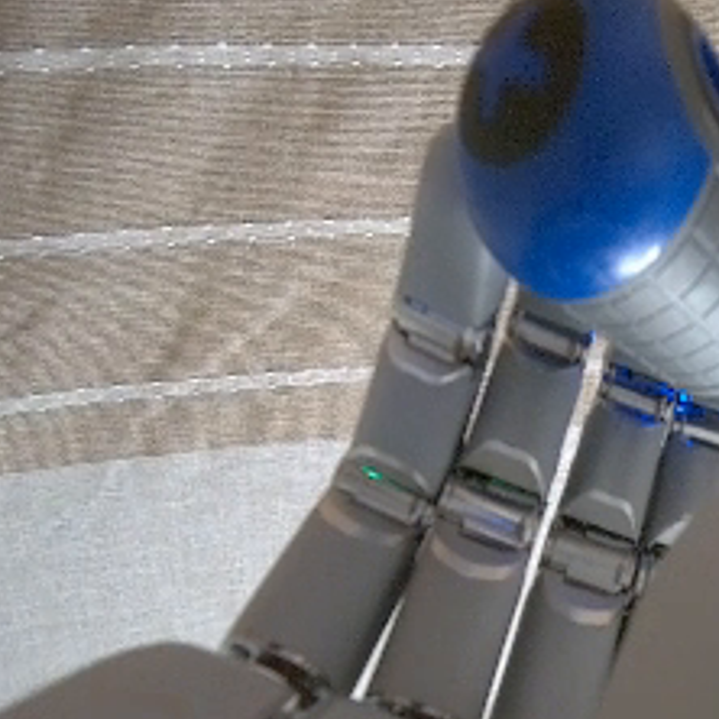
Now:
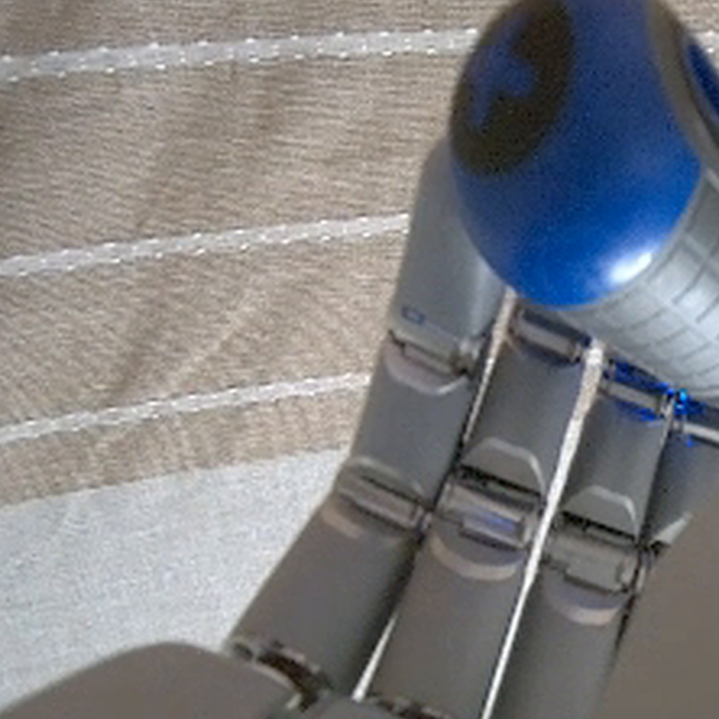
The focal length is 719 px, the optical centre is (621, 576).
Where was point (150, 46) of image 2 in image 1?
[218, 46]
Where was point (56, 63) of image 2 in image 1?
[131, 56]
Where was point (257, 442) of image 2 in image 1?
[290, 424]
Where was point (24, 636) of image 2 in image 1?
[55, 595]
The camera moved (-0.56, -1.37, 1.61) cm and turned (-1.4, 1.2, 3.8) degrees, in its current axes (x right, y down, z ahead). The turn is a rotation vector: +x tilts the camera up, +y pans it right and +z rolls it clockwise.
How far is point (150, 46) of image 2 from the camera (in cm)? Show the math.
Match in image 1: (218, 46)
Lens distortion: small, but non-square pixels can throw off triangulation
Depth by eye ≈ 48.2 cm
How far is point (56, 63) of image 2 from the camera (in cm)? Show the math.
Match in image 1: (131, 56)
Lens distortion: small, but non-square pixels can throw off triangulation
Depth by eye ≈ 47.5 cm
